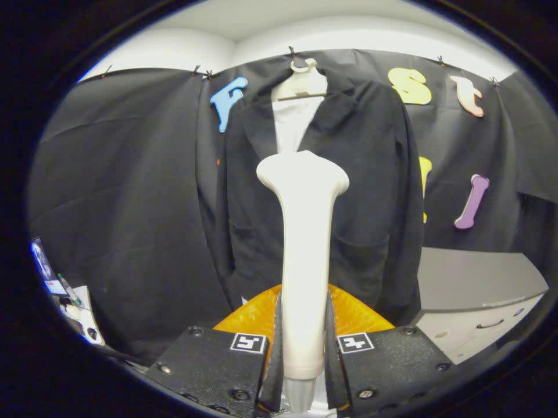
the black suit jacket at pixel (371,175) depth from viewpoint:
290 mm
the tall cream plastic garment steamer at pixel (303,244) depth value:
124 mm
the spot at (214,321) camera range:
1054 mm
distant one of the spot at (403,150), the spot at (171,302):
the spot at (171,302)
